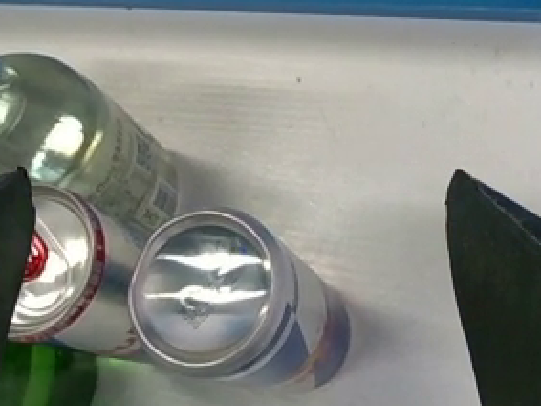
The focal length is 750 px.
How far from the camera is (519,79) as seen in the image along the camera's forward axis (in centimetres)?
36.2

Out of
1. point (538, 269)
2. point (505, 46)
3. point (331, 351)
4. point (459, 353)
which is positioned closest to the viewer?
point (538, 269)

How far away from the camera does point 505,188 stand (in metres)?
0.351

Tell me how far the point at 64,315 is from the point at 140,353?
0.076 meters

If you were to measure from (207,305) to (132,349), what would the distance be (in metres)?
0.086

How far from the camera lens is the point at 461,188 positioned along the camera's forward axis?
0.139 m

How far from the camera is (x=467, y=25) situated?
376 mm

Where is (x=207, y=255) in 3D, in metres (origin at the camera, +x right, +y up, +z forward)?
(-0.019, -0.015, 0.232)

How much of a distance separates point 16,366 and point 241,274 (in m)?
0.133

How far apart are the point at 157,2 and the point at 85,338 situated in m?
0.223

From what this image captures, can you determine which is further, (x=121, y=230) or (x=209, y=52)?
(x=209, y=52)

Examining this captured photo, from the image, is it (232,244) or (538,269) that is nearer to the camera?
(538,269)

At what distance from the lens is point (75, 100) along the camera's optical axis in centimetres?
28.4

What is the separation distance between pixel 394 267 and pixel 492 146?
0.241 feet

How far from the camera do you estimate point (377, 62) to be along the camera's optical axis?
383 millimetres

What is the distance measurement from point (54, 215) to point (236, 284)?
0.069 m

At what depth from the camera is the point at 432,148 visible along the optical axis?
364mm

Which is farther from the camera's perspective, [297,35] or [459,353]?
[297,35]

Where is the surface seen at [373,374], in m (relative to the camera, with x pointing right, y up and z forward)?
(0.045, -0.074, 0.345)

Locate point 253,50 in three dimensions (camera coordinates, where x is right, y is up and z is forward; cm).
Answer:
(-0.9, 8.3, 40.3)

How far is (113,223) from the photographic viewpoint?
267 millimetres

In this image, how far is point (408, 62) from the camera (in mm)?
379

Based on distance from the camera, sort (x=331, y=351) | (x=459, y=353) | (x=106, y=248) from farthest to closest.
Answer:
(x=459, y=353) → (x=331, y=351) → (x=106, y=248)
